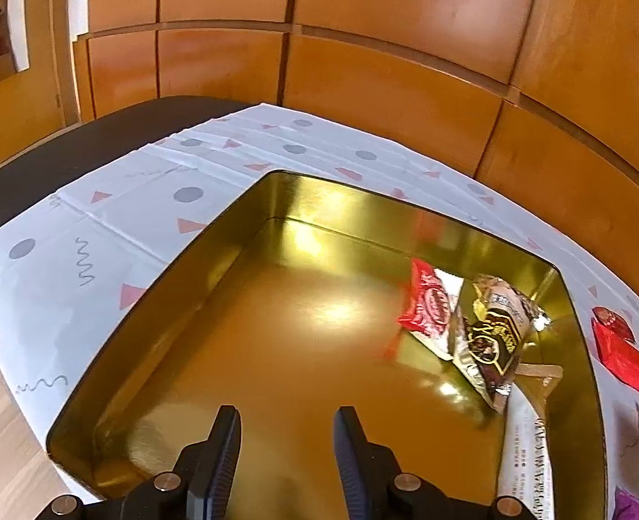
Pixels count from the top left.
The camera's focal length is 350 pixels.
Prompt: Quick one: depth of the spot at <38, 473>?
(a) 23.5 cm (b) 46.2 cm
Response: (b)

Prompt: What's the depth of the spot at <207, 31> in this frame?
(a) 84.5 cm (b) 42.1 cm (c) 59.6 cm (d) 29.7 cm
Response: (c)

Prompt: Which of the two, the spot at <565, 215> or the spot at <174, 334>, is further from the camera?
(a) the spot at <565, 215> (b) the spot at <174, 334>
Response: (a)

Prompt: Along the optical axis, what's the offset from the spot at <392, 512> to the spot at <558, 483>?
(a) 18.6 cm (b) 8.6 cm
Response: (b)

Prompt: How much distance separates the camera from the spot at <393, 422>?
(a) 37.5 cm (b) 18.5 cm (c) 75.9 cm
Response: (b)

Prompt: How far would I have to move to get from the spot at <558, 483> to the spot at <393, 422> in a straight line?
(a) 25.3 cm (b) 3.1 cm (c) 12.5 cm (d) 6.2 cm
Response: (c)

